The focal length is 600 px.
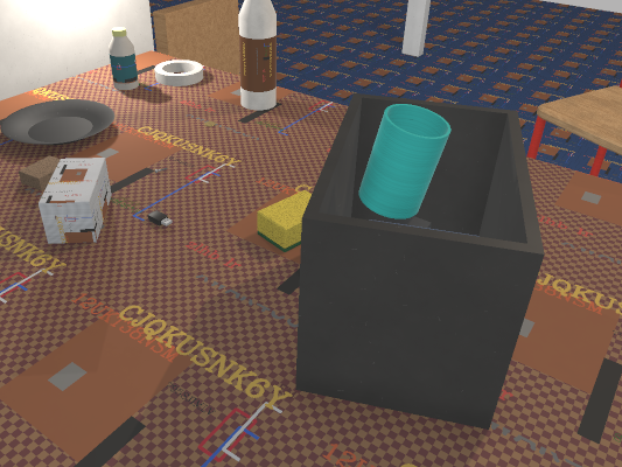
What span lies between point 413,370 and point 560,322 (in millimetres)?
261

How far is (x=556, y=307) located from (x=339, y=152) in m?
0.365

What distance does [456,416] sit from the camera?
612 millimetres

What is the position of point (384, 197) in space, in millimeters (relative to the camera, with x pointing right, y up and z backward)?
(77, 38, -632)

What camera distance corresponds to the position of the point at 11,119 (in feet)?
3.685

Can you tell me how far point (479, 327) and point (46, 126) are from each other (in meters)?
0.939

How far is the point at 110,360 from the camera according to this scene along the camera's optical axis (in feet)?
2.181

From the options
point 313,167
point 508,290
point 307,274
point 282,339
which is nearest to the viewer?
point 508,290

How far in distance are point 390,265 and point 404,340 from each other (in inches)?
3.45

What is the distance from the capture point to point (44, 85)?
1.320 m

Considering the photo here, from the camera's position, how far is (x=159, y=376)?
649 millimetres

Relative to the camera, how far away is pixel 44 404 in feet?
2.006

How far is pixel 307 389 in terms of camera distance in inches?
25.13

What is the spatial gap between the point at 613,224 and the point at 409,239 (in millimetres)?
575

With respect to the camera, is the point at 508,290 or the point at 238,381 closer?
the point at 508,290

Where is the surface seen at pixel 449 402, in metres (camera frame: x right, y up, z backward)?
(0.138, -0.167, -0.603)

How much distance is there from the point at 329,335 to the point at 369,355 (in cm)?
4.4

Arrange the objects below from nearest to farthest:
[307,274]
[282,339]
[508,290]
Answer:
[508,290]
[307,274]
[282,339]

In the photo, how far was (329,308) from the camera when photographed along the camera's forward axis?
0.569m

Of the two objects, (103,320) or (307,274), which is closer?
(307,274)

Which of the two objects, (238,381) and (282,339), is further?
(282,339)

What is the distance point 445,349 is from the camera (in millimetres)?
566

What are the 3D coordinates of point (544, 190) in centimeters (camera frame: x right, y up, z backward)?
(39.1, 7.2, -101.4)
